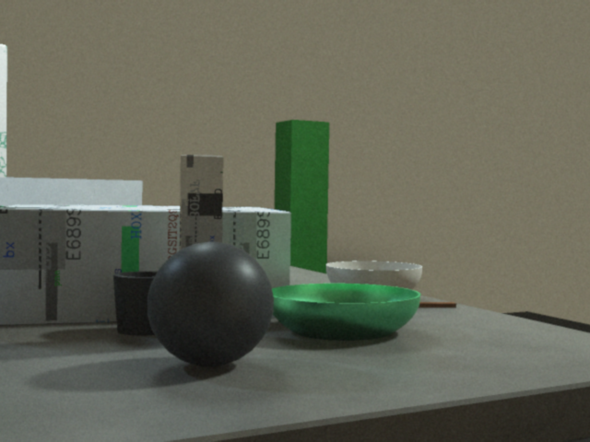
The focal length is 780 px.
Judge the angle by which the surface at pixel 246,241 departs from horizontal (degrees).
90 deg
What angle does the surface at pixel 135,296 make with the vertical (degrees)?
4 deg
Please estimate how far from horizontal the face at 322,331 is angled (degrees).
42 deg
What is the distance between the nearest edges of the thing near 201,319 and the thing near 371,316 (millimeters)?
44mm
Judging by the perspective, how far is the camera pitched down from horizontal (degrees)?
2 deg
